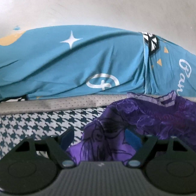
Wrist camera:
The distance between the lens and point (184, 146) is 0.066 m.
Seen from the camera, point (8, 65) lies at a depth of 0.199 m.
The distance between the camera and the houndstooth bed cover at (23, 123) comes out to 0.195 m.
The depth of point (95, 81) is 0.260 m.
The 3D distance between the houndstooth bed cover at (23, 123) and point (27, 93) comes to 0.078 m.
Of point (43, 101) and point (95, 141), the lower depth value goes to point (95, 141).
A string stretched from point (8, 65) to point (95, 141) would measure 0.256 m.
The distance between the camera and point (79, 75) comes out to 0.246 m.
